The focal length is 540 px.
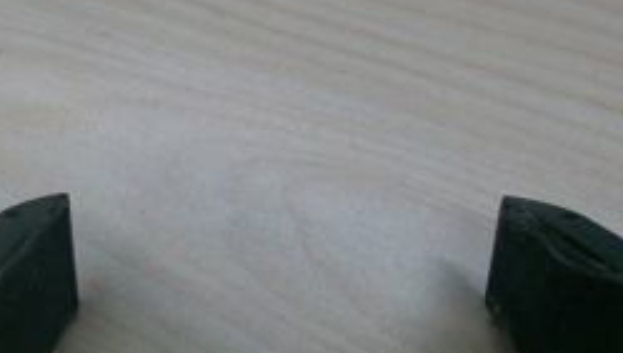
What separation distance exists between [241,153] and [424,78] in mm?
49

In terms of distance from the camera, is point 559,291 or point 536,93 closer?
point 559,291

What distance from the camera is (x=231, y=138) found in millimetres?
120

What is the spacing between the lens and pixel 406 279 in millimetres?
109

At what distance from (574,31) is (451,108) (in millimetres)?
44

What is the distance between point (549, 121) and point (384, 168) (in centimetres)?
4.2

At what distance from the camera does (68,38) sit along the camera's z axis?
129 millimetres

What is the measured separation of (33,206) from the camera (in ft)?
0.243

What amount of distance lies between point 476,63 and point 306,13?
0.144ft

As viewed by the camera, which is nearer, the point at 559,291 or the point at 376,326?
the point at 559,291

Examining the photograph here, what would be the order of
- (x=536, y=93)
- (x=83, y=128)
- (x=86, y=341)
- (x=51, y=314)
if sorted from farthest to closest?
(x=536, y=93) > (x=83, y=128) > (x=86, y=341) > (x=51, y=314)

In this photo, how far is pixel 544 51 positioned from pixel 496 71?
0.015 metres

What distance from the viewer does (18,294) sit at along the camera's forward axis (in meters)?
0.061

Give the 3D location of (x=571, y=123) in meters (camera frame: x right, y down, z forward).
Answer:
(0.059, -0.012, 0.134)

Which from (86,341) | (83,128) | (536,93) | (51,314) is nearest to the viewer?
(51,314)

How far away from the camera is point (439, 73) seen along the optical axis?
137 mm

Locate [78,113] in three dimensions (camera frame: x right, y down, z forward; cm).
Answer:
(-5.3, -1.4, 11.8)

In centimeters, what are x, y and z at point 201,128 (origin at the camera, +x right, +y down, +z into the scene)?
(-2.5, -1.1, 12.1)

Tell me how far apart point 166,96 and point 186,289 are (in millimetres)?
47

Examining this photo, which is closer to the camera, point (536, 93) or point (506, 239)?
point (506, 239)

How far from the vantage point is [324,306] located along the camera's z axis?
0.104m

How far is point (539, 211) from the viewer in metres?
0.089

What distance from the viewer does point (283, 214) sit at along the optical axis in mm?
113
